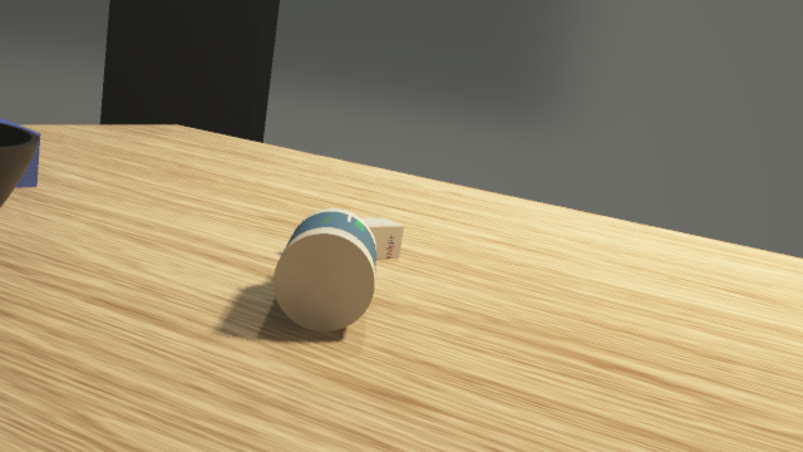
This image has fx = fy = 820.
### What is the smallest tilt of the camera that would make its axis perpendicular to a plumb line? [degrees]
roughly 11°

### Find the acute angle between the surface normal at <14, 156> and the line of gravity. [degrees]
roughly 76°

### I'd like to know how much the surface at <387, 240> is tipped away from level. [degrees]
roughly 90°

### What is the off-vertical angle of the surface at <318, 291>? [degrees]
roughly 0°

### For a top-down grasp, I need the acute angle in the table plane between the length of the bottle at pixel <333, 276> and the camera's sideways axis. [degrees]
roughly 89°

